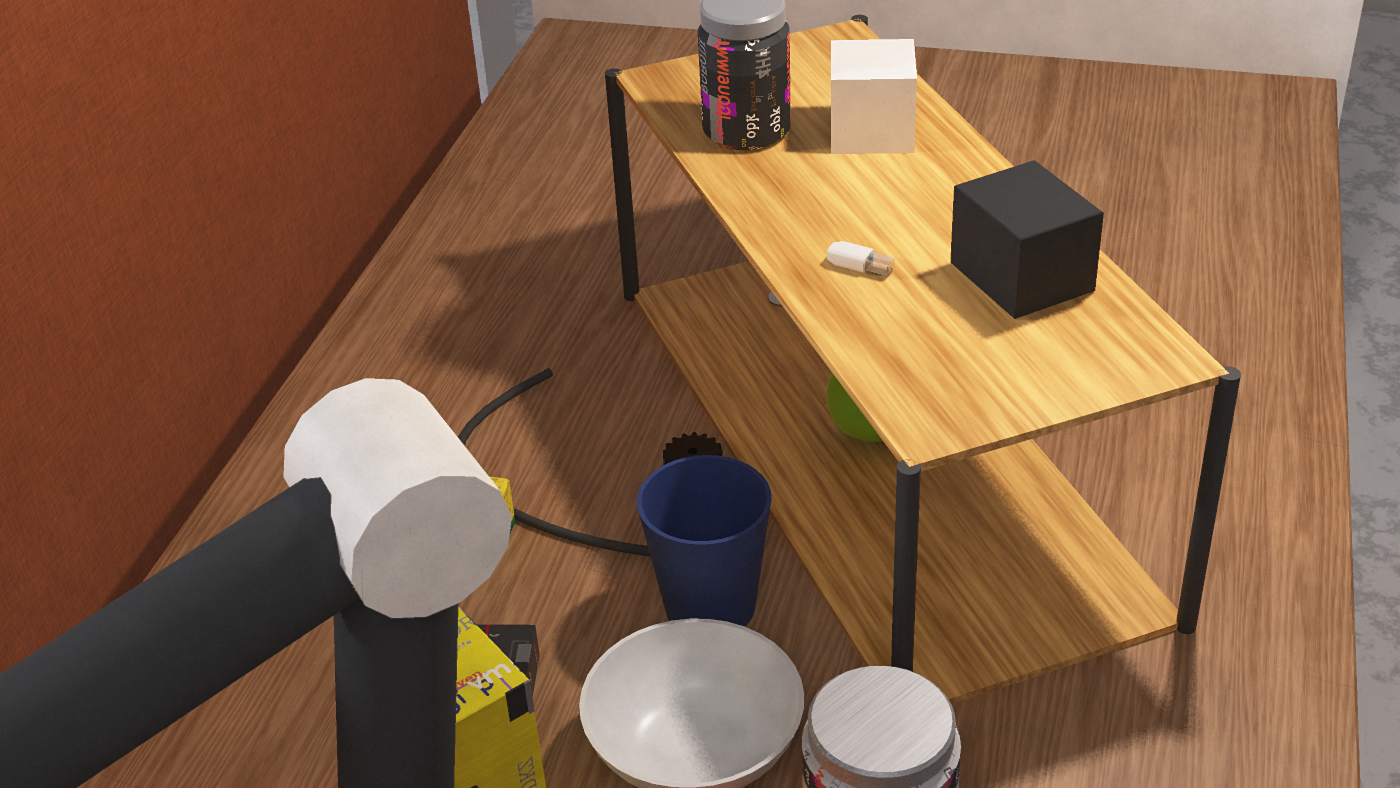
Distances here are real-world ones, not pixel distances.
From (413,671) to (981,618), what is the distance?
1.555 feet

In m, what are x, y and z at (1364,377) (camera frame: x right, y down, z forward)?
(0.904, -0.022, 2.442)

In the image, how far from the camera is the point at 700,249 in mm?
1526

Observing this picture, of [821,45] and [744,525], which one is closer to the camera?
[744,525]

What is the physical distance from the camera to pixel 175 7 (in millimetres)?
1358

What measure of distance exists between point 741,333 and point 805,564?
0.882 feet

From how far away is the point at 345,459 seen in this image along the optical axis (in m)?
0.753

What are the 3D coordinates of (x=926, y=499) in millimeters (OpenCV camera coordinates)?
(158, 74, 1253)

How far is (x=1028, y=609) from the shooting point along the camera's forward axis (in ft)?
3.821

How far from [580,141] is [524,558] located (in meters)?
0.567

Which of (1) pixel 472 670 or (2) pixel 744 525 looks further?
(2) pixel 744 525

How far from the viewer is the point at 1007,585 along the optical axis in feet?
3.881

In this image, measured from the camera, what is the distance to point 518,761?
1.001m

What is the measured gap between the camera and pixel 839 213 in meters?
1.180

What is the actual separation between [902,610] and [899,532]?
0.195 feet

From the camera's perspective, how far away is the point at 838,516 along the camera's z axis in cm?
124.4

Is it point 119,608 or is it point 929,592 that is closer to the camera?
point 119,608
